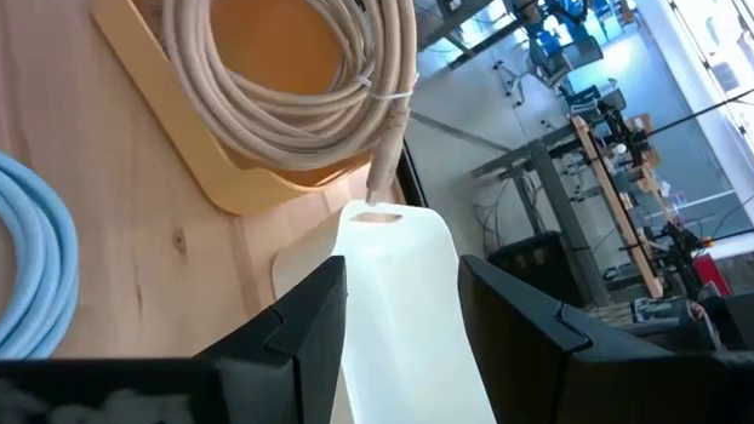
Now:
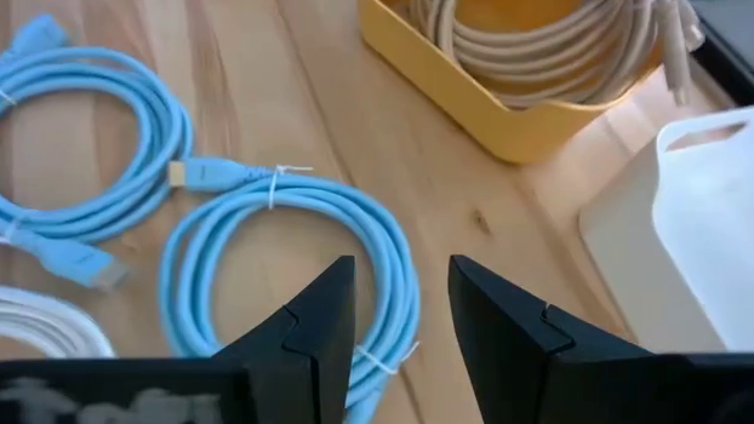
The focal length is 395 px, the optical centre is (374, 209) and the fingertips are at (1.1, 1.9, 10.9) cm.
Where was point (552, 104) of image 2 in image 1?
[268, 173]
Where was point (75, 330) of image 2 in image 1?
out of view
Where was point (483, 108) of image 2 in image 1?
[208, 153]
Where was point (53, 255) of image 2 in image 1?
out of view
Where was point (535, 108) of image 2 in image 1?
[254, 171]
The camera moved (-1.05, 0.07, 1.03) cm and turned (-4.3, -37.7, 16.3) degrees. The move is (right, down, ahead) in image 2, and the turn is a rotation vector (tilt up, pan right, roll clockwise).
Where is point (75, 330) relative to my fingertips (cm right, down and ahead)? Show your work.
In image 1: out of view, so can't triangulate
Depth by eye ≈ 17.7 cm
Right of the camera ≈ -13.6 cm
Down from the camera ≈ 5.5 cm
From the fingertips = (right, down, depth) - fingertips = (-13.6, 5.5, 17.7) - (1.1, 1.9, 10.9) = (-14.7, 3.6, 6.8) cm
Between the fingers? no
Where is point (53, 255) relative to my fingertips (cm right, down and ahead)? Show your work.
In image 1: out of view, so can't triangulate
Depth by eye ≈ 19.3 cm
Right of the camera ≈ -15.9 cm
Down from the camera ≈ 2.3 cm
From the fingertips = (right, down, depth) - fingertips = (-15.9, 2.3, 19.3) - (1.1, 1.9, 10.9) = (-17.0, 0.4, 8.4) cm
Between the fingers? no
